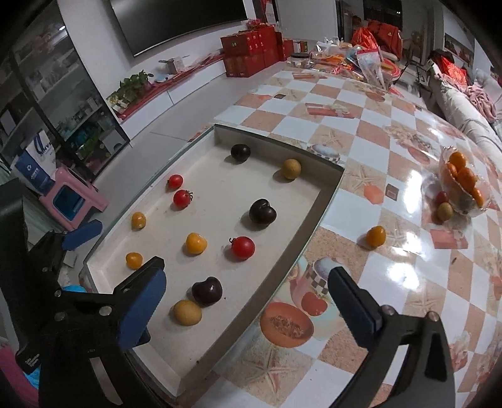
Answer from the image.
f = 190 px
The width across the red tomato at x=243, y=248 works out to 2.4 cm.
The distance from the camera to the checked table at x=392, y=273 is 15.6 cm.
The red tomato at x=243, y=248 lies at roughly 18.1 cm from the camera.
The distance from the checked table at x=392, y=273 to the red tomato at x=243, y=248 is 16.4 cm.
